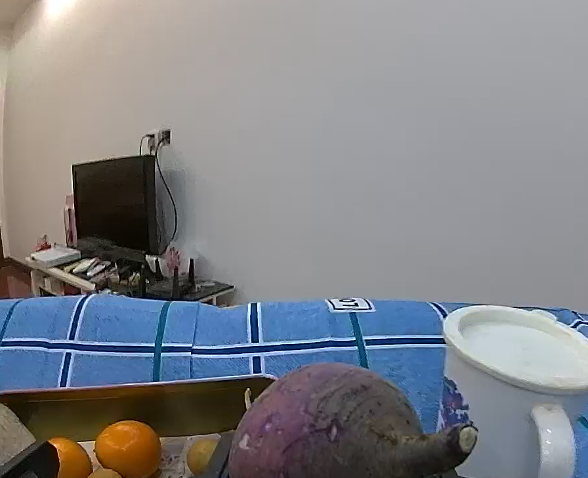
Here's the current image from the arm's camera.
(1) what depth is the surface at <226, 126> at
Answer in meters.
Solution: Approximately 1.551 meters.
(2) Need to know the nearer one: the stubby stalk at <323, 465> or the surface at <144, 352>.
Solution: Closer: the stubby stalk at <323, 465>
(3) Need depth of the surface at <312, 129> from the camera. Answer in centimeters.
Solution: 132.8 centimeters.
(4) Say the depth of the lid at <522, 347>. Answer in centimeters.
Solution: The lid at <522, 347> sits about 19.2 centimeters away.
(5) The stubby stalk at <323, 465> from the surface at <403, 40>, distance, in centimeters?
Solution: About 126.9 centimeters.
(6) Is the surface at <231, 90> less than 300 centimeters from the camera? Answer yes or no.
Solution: yes
